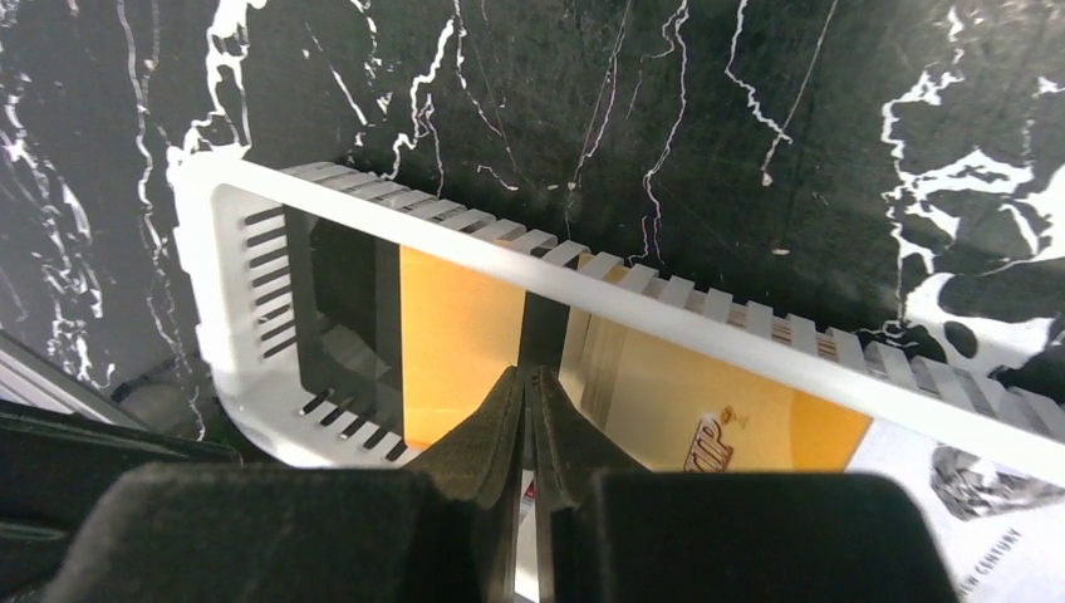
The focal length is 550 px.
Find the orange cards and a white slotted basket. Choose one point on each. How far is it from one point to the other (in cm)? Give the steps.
Orange cards: at (459, 339), depth: about 16.1 cm
White slotted basket: at (204, 216), depth: about 15.2 cm
Offset in the image plane: about 7.9 cm
Depth offset = 16.1 - 15.2 = 0.9 cm
Straight-line distance = sqrt(offset in the image plane^2 + depth offset^2) = sqrt(7.9^2 + 0.9^2) = 8.0 cm
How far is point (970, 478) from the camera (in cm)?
11.0
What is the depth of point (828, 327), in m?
0.132
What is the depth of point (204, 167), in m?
0.142
